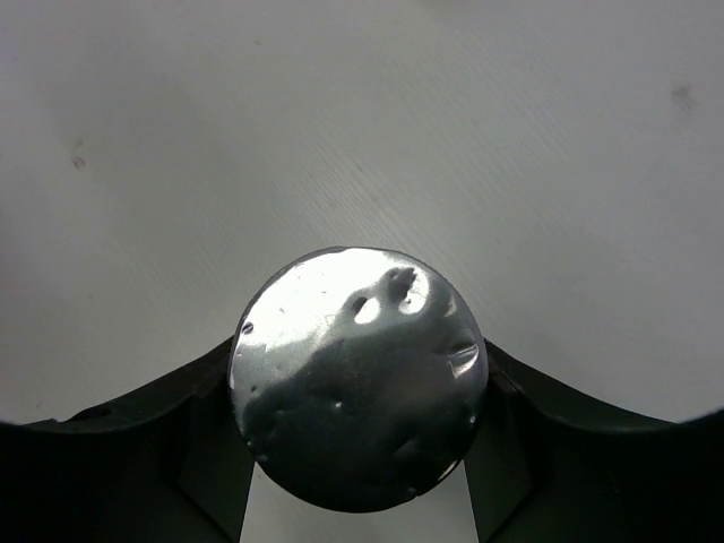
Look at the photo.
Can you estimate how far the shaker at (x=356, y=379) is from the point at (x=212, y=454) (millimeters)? 34 mm
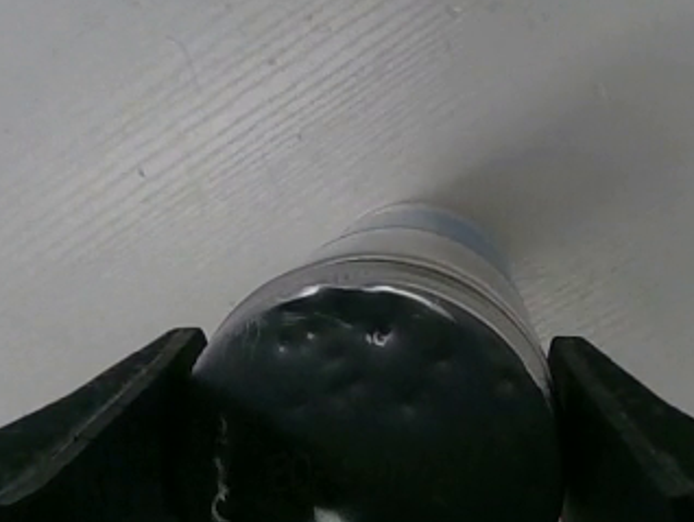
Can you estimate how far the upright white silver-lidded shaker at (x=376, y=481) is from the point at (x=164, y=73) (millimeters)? 182 mm
